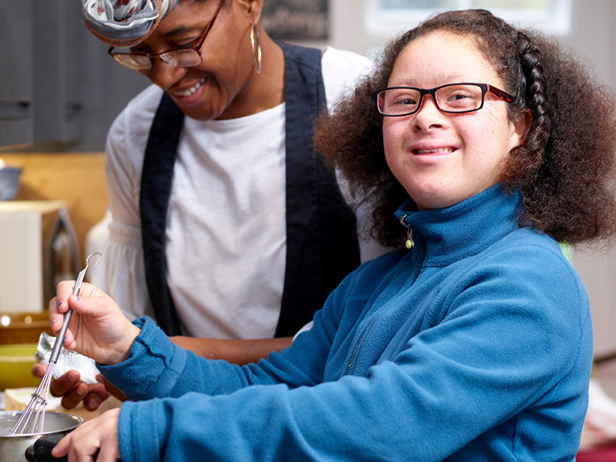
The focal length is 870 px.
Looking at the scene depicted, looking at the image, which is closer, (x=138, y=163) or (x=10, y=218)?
(x=138, y=163)

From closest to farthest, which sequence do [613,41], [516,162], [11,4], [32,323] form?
1. [516,162]
2. [11,4]
3. [32,323]
4. [613,41]

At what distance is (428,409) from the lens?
2.58ft

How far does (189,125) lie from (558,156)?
61 centimetres

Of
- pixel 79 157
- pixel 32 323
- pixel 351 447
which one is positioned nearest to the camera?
pixel 351 447

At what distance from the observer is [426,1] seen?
11.6 feet

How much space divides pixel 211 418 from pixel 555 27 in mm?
3122

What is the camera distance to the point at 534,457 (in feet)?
2.85

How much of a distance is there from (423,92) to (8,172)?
74.6 inches

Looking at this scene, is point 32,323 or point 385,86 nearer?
point 385,86

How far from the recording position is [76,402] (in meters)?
1.15

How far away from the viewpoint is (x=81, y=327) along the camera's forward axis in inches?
38.3

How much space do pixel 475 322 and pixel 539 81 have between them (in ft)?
1.10

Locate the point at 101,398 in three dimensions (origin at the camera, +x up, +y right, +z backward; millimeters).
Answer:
(-228, -281, -1177)

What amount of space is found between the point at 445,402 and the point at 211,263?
0.63m

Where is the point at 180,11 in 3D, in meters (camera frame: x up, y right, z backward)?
(0.28, -0.16, -1.10)

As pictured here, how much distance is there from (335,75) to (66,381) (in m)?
0.61

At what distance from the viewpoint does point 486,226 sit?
3.15ft

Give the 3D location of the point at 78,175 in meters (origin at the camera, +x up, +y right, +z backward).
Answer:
(0.18, -0.73, -2.76)

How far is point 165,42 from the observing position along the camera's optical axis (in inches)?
44.3

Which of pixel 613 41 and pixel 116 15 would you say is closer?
pixel 116 15

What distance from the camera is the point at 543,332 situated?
2.73 feet

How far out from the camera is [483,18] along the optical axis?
1.04 m
